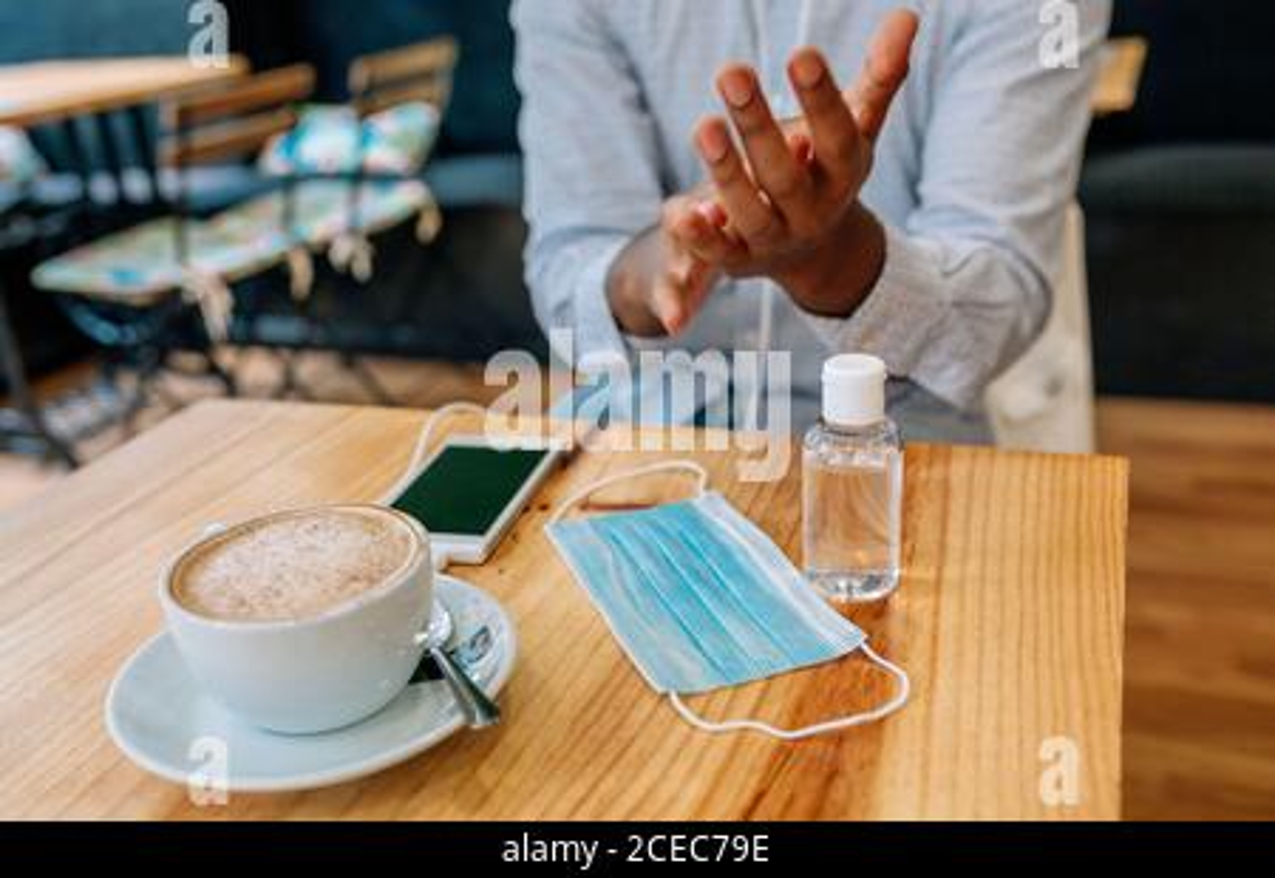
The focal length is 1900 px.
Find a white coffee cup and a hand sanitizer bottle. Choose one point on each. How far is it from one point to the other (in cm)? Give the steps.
White coffee cup: at (310, 647), depth ≈ 66.8 cm
Hand sanitizer bottle: at (854, 488), depth ≈ 82.5 cm
Difference in the image plane ≈ 21.6 cm
Depth difference = 82.5 - 66.8 = 15.7 cm
Distance = sqrt(difference in the image plane^2 + depth difference^2) = sqrt(21.6^2 + 15.7^2) = 26.7 cm
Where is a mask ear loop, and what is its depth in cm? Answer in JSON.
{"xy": [811, 729], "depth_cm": 70.2}
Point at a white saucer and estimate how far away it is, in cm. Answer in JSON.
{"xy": [298, 763], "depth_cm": 68.8}
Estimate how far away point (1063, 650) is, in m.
0.738
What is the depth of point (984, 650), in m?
0.744
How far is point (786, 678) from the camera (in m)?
0.735
